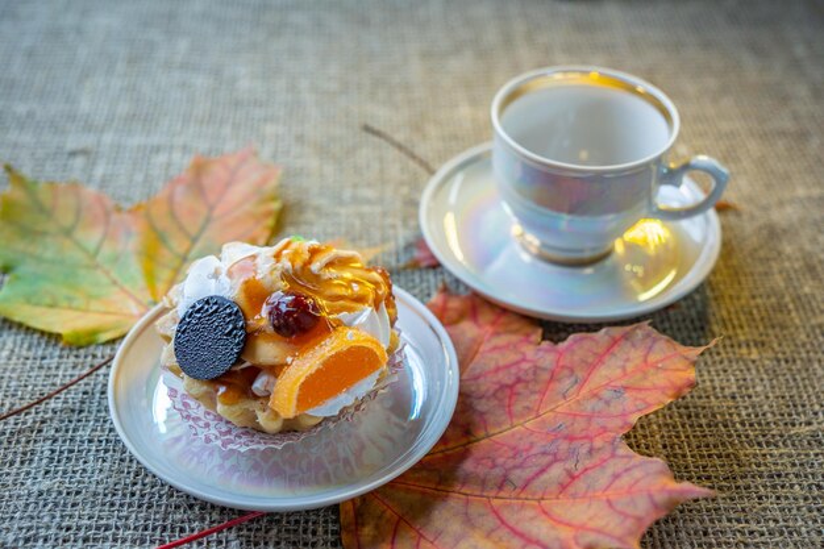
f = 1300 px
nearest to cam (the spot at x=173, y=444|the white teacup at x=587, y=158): spot at x=173, y=444
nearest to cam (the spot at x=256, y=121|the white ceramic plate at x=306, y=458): white ceramic plate at x=306, y=458
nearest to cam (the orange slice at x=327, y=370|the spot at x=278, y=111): orange slice at x=327, y=370
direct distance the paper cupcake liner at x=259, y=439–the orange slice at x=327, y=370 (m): 0.042
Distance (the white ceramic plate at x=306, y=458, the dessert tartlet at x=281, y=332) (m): 0.053
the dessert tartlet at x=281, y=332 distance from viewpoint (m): 0.480
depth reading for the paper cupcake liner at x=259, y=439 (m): 0.494
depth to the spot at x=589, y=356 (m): 0.533
